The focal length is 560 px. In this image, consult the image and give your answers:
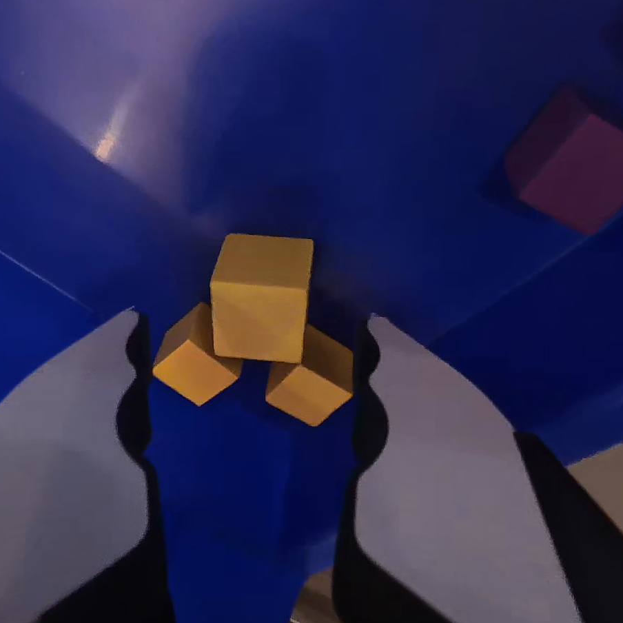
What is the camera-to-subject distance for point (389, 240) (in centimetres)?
15.8

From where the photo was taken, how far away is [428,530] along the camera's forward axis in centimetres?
7.4

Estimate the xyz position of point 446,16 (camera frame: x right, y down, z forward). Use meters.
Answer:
(0.027, -0.060, 0.125)

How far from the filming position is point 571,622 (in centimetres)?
6.4

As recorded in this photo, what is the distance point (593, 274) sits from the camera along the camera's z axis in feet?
0.48

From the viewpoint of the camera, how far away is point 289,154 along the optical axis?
145 mm

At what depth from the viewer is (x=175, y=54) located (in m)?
0.13

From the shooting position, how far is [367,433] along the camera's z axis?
0.10 m

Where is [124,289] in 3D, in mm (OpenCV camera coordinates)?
(-61, -6, 174)

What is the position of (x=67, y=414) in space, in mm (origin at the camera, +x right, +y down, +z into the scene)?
(-41, 18, 87)

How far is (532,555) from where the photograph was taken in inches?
2.83

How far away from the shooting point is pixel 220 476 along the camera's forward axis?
0.18 m
